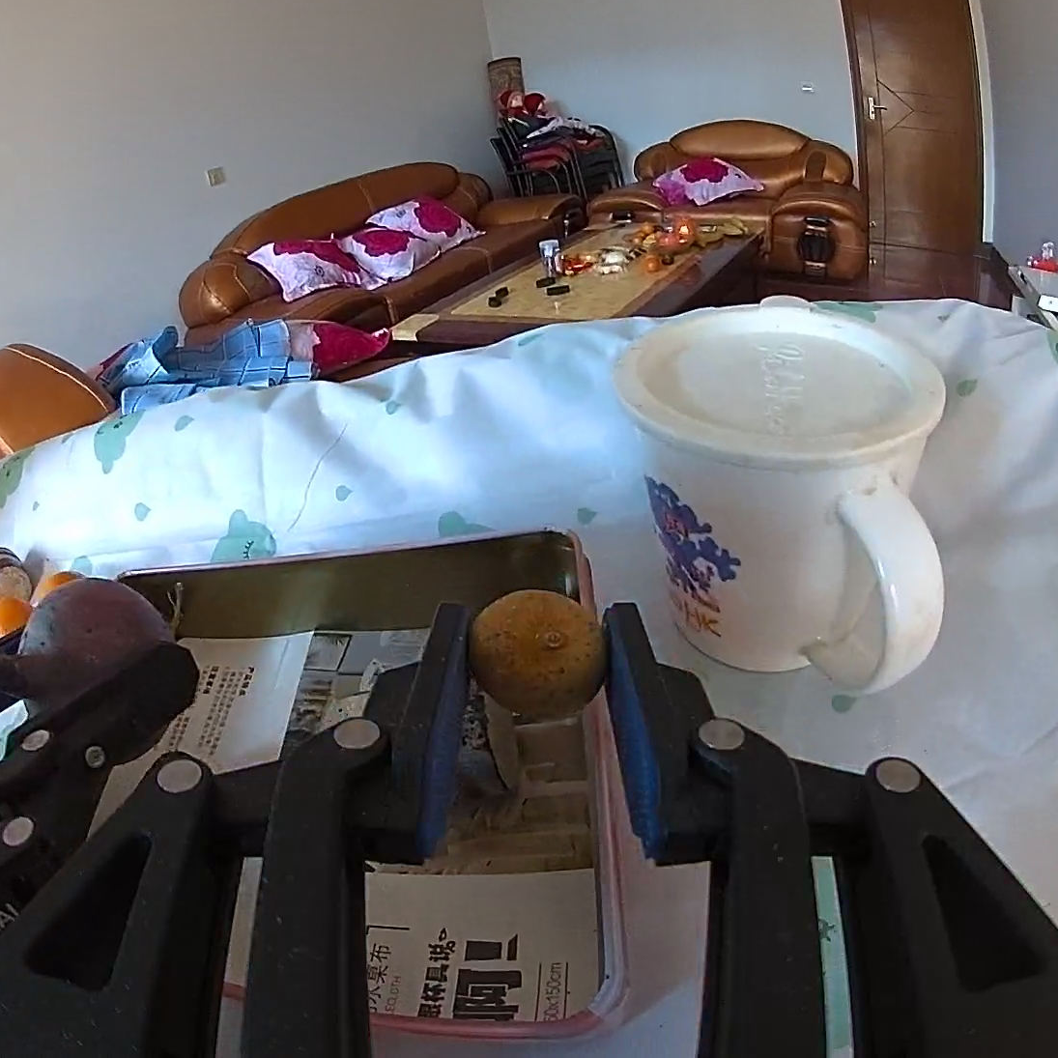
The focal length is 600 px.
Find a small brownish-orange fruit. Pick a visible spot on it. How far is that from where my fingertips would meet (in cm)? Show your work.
Where the fingertips would meet: at (536, 631), depth: about 12.9 cm
Small brownish-orange fruit: at (537, 645), depth: about 10.5 cm
Forward = object depth - fingertip depth = 10.5 - 12.9 = -2.4 cm
Right of the fingertips: about 0.0 cm
Down from the fingertips: about -0.4 cm
Distance = sqrt(forward^2 + right^2 + down^2) = sqrt((-2.4)^2 + 0.0^2 + (-0.4)^2) = 2.4 cm
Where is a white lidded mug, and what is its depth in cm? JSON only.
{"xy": [786, 499], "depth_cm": 13.2}
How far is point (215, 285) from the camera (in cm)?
219.4
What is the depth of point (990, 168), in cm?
261.4
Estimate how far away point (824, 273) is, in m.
2.636
